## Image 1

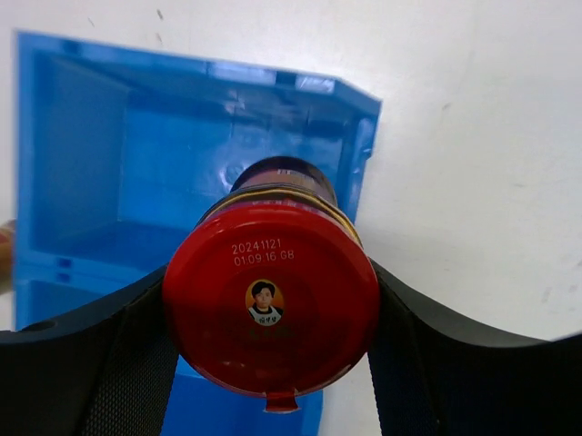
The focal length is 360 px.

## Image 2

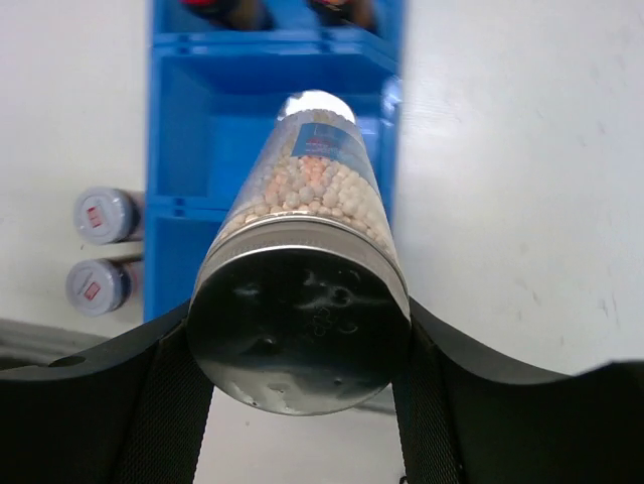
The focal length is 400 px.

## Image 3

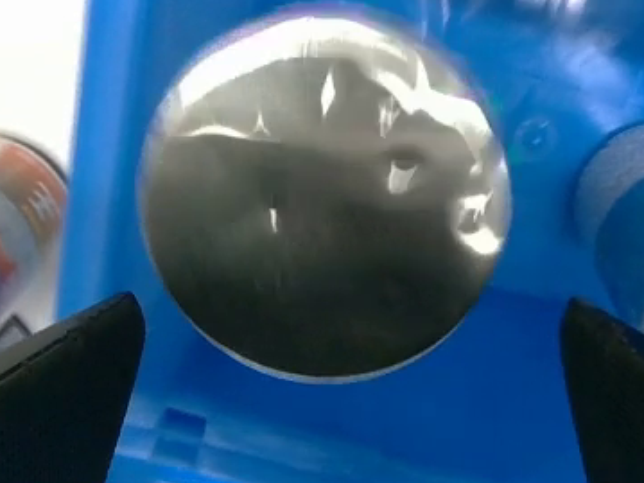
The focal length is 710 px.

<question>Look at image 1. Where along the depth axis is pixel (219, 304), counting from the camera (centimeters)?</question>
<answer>~10.6 cm</answer>
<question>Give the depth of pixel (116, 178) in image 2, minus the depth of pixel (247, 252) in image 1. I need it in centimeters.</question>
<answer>40.9 cm</answer>
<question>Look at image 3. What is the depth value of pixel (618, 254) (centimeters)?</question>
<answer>~21.0 cm</answer>
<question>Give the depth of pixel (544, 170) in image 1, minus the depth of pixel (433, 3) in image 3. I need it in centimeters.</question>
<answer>8.2 cm</answer>
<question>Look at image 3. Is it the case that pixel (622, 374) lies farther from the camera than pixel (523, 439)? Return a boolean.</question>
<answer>False</answer>
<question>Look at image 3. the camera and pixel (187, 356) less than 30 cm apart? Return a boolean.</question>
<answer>True</answer>
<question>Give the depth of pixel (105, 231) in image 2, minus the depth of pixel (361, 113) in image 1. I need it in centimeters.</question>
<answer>15.3 cm</answer>
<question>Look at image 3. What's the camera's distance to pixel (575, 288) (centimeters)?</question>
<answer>~28.0 cm</answer>
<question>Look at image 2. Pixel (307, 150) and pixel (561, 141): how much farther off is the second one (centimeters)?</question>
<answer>~26.7 cm</answer>
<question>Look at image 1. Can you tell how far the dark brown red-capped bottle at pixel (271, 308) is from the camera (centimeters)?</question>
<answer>~10.5 cm</answer>
